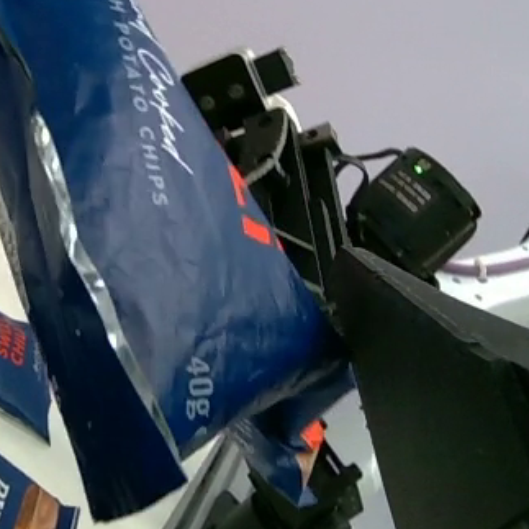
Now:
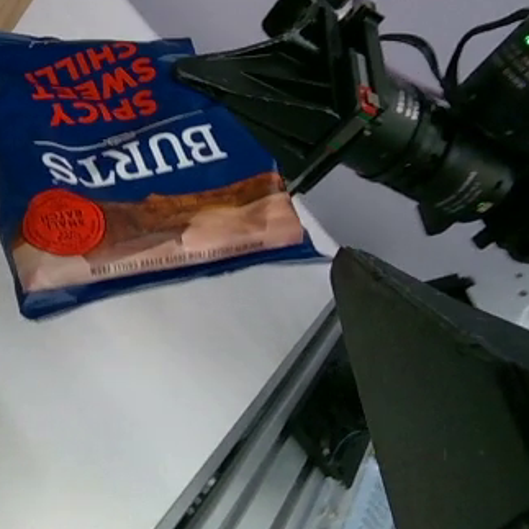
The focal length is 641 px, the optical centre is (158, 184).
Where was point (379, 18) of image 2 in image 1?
moved
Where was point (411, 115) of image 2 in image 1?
moved
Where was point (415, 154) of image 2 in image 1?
moved
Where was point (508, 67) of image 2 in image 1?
moved
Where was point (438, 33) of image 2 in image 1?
hidden
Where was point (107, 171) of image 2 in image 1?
moved
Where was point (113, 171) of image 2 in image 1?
moved
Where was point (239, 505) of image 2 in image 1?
out of view
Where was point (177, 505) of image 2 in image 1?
out of view
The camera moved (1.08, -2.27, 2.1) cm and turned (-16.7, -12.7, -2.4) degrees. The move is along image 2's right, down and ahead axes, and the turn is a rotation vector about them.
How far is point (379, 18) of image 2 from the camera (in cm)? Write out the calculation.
Match in image 1: it moved, so can't triangulate
Estimated depth ≈ 35.5 cm
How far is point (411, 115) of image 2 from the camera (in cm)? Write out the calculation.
Match in image 1: it moved, so can't triangulate
Estimated depth ≈ 33.4 cm
